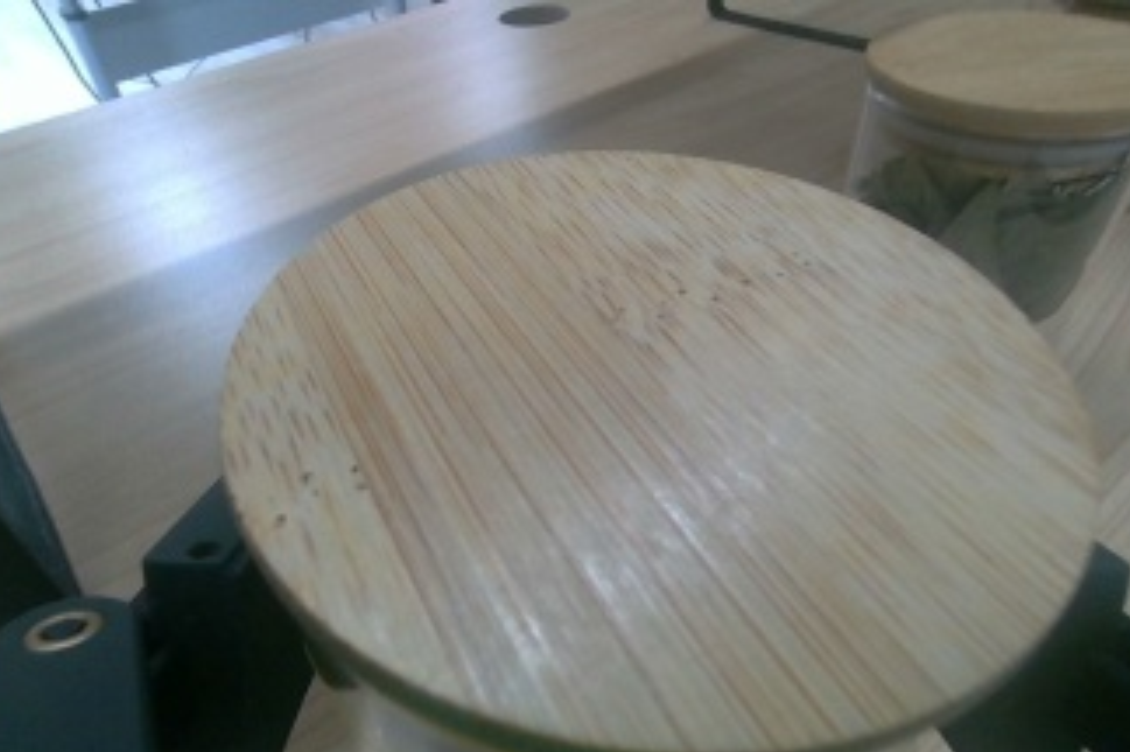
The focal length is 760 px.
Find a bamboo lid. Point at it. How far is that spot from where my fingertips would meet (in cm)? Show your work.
Where the fingertips would meet: pixel (592, 470), depth ≈ 11.4 cm
Bamboo lid: pixel (659, 463), depth ≈ 7.2 cm
Ahead = object depth - fingertip depth = 7.2 - 11.4 = -4.2 cm
Right of the fingertips ≈ 0.3 cm
Down from the fingertips ≈ -0.3 cm
Total distance = √(ahead² + right² + down²) = √((-4.2)² + 0.3² + (-0.3)²) = 4.2 cm
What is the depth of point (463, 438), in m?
0.07
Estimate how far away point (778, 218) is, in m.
0.10
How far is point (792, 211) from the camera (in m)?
0.10
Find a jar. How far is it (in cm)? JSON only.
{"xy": [1019, 106], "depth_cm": 15.4}
